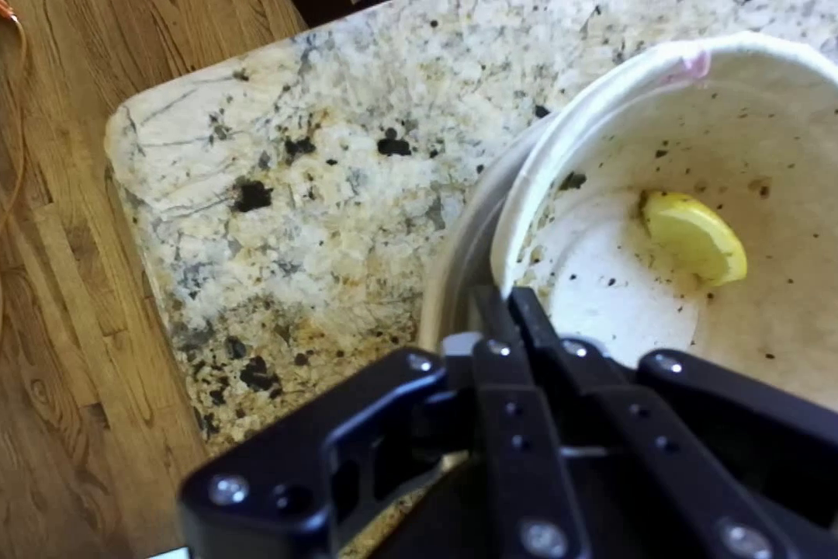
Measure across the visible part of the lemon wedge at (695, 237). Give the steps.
Real span ≈ 5.2 cm
Endpoints: (646, 191), (740, 279)
Span in pixels = √((740 − 646)² + (279 − 191)²) = 129 px
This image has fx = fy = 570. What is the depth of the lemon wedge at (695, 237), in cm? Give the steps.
Distance = focal length × real span ÷ span in pixels = 570 × 5.2 ÷ 129 = 23.0 cm
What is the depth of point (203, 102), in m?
0.298
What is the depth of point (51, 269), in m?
1.279
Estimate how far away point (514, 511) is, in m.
0.072
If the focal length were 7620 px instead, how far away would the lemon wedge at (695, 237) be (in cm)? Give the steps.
Distance = focal length × real span ÷ span in pixels = 7620 × 5.2 ÷ 129 = 307.2 cm
